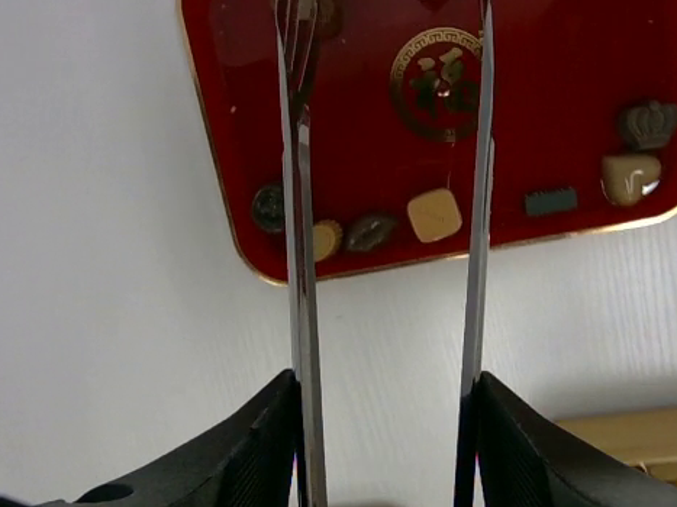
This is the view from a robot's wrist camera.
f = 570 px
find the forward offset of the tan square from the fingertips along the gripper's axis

0.147 m

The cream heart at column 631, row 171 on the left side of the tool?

no

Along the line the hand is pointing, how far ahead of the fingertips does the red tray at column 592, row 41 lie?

0.202 m

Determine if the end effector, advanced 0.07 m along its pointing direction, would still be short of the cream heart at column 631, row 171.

yes

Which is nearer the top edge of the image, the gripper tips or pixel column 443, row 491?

the gripper tips

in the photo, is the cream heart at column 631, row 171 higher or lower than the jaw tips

higher

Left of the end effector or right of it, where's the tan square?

right

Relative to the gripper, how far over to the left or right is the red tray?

right: 0.101 m

